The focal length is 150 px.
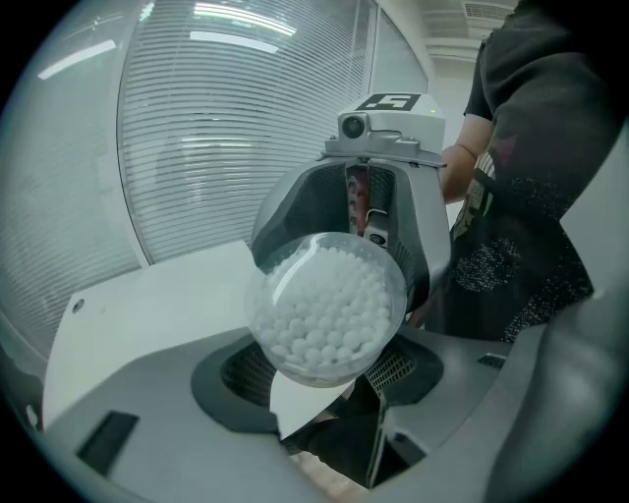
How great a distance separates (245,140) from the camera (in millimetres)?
423

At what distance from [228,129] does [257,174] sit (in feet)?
0.643

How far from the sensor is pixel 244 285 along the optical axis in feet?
1.242

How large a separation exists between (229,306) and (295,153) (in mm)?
622

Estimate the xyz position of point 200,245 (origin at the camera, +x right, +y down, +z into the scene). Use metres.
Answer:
(-0.448, -0.024, 0.489)

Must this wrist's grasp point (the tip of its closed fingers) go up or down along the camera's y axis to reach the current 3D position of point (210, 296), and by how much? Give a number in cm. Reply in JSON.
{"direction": "down", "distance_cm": 6.3}

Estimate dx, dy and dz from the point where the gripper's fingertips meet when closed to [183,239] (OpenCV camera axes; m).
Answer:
(-0.493, -0.098, 0.326)

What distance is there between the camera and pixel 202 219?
0.459 metres

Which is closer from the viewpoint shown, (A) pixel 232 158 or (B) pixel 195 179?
(B) pixel 195 179

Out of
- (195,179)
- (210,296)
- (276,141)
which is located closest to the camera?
(210,296)

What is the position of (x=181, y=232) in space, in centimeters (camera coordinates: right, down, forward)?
(-48.1, -6.8, 42.1)

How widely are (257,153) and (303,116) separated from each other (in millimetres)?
263

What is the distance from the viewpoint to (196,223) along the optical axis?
0.447m

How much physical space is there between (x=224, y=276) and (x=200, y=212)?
262 millimetres

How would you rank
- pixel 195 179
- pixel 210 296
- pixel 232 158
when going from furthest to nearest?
1. pixel 232 158
2. pixel 195 179
3. pixel 210 296

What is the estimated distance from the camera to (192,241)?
46.2 centimetres

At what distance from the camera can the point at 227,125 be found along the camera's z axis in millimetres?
357

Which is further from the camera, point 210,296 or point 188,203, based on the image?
point 188,203

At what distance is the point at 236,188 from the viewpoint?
0.490 meters

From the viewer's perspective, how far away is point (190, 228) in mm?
439

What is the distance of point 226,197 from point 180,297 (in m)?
0.369

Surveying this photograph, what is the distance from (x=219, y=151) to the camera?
389 millimetres

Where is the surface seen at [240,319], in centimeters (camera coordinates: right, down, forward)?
(-16.9, 15.3, 29.3)

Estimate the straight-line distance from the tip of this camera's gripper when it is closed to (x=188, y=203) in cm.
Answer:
57.1

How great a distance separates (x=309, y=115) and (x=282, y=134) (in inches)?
6.27

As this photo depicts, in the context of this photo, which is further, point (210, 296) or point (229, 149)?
point (229, 149)
